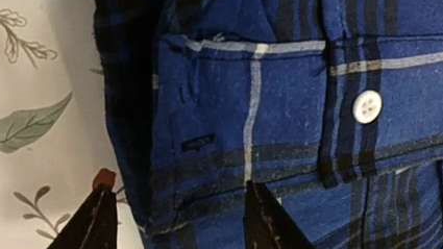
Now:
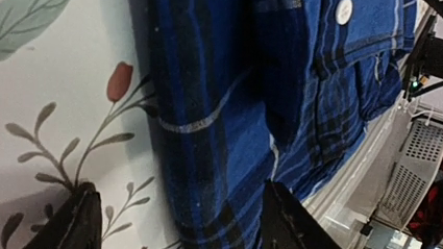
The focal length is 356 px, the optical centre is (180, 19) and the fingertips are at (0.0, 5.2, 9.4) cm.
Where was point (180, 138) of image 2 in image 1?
[143, 235]
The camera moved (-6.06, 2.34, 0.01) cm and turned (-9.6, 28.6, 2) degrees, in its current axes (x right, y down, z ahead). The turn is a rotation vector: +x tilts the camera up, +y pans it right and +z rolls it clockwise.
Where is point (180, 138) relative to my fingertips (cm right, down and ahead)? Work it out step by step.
In image 1: (143, 235)
Lens distortion: noticeable, but triangulation still works here
Without the rotation = (143, 235) rotated by (9.6, -28.6, -2) degrees = (-43, 195)
Disparity in x = -43 - 180 = -223 px
Pixels from centre = -43 - 180 = -223 px
Depth = (focal length * move right - pixels from centre * move ahead) / disparity = (356 * (-6.06) - (-223) * 0.01) / (-223) = (-2157.36 - (-2.23)) / (-223) = -2155.13 / (-223) = 9.7 cm
Right of the camera: about 0.0 cm
Down from the camera: about 3.4 cm
From the fingertips = (right, down, depth) - fingertips = (0.0, 3.4, 9.7) - (0.0, 5.2, 9.4) = (0.0, -1.8, 0.3) cm
Would closing now pinch that exact spot? maybe
